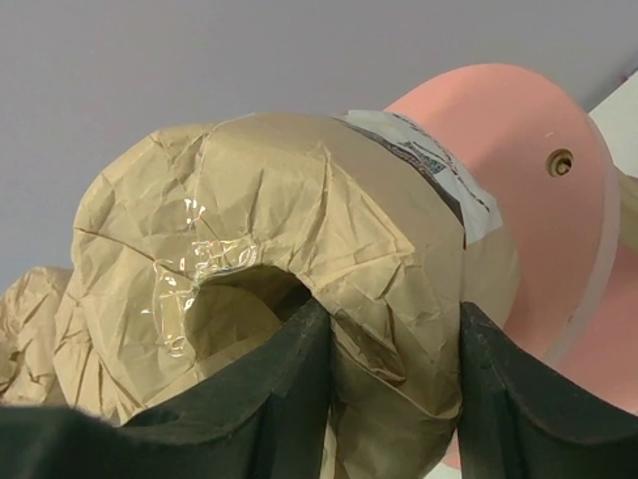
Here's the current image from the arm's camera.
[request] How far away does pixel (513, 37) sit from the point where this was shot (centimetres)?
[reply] ~53.0 centimeters
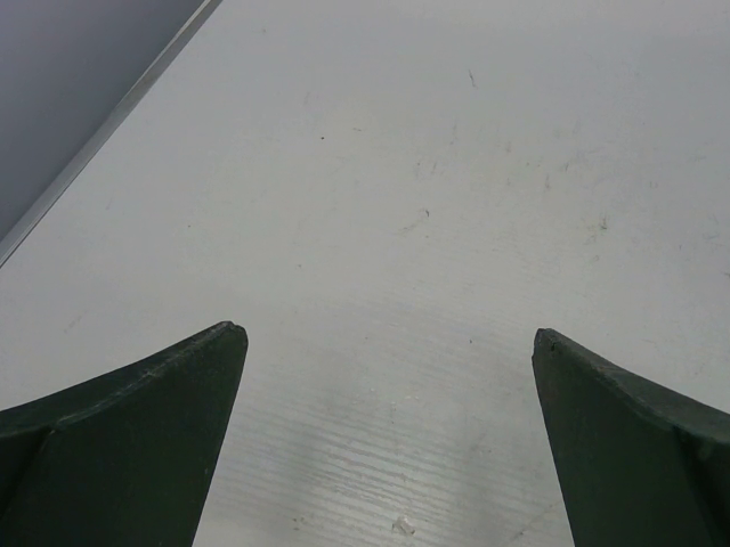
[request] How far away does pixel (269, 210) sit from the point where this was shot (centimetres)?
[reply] ~27.6 centimeters
